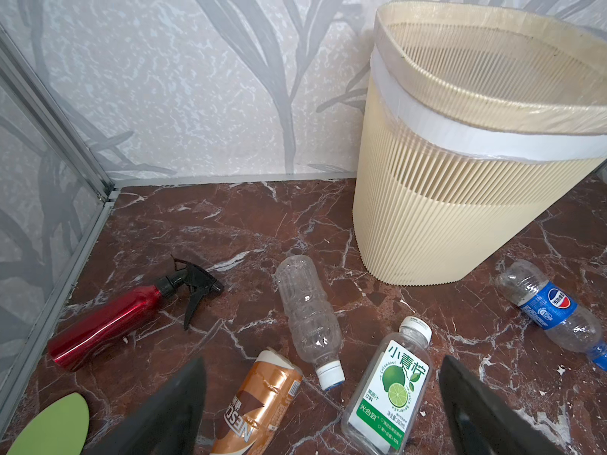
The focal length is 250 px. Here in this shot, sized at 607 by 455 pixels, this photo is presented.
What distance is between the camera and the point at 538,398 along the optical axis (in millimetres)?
317

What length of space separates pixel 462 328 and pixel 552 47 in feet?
1.218

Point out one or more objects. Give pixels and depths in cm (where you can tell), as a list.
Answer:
- red spray bottle (117,319): 34.6 cm
- brown bottle (260,406): 27.0 cm
- clear white-capped bottle (311,319)
- lime-label bottle (389,389): 29.1 cm

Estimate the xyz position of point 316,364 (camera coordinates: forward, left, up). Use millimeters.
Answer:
(313, -17, -157)

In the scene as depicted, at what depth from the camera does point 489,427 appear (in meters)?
0.063

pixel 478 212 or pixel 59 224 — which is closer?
pixel 478 212

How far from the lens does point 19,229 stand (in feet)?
1.374

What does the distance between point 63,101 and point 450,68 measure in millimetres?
621

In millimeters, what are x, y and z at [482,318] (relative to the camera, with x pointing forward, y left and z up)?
(379, -281, -134)

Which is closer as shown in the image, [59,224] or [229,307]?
[229,307]

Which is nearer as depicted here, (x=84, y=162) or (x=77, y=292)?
(x=77, y=292)

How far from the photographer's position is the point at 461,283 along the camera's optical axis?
41.6 centimetres

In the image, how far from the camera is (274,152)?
0.559 m

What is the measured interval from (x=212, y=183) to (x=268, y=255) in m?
0.211

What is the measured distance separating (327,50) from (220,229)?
34.3 centimetres

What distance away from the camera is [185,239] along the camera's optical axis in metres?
0.465

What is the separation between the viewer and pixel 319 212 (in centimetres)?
50.5

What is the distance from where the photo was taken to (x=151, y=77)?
1.428ft
